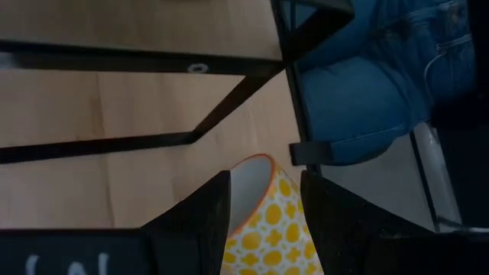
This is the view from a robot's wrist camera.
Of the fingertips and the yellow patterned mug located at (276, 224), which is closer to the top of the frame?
The fingertips are closer to the top edge than the yellow patterned mug located at (276, 224).

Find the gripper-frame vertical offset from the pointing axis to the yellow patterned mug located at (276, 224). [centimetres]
The gripper should go 4.8 cm down.

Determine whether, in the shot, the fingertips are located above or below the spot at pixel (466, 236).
The fingertips appear above the spot at pixel (466, 236) in the shot.

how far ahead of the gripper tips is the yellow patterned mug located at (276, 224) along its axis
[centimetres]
Something like 3.2 cm.

